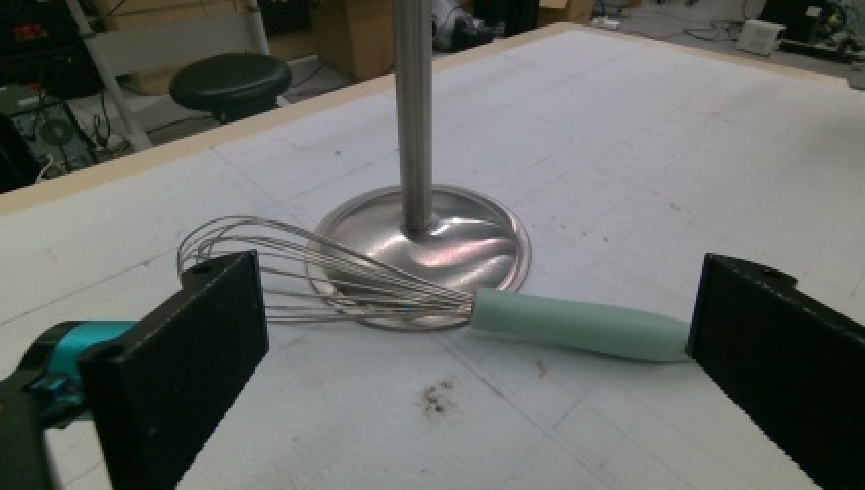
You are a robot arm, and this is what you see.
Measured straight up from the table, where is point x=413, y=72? Relative to the table, the height of point x=413, y=72 is 0.118 m.
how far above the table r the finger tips To bring its tips level with the table, the hand must descend 0.113 m.
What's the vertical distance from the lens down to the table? The camera is 0.192 m above the table.
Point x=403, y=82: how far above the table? Measured up from the table, point x=403, y=82 is at 0.113 m.
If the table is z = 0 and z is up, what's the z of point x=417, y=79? Relative to the table, the height of point x=417, y=79 is 0.115 m.
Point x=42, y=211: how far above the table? Point x=42, y=211 is 0.000 m above the table.
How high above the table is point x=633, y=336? Point x=633, y=336 is 0.018 m above the table.
